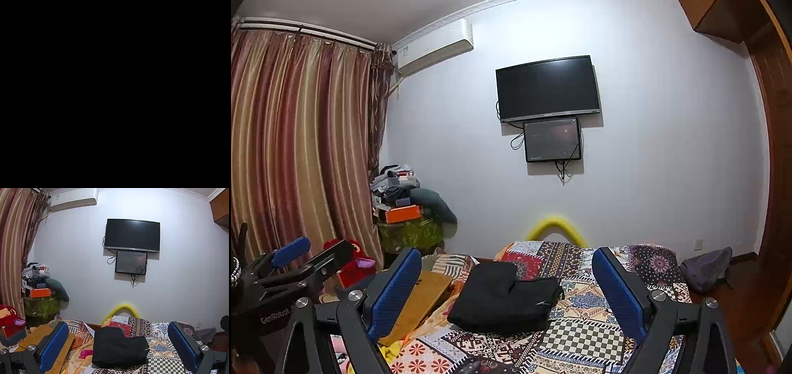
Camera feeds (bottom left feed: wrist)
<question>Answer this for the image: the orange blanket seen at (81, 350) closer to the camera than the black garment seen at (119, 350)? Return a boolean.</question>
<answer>false</answer>
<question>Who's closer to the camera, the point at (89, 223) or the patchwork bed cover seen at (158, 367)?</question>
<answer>the patchwork bed cover seen at (158, 367)</answer>
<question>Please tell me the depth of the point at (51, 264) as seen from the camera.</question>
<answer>1734 mm</answer>
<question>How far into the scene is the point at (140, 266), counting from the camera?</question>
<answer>1495 mm</answer>
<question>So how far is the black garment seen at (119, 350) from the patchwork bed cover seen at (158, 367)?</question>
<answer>211 mm</answer>
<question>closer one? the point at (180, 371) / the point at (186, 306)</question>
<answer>the point at (180, 371)</answer>
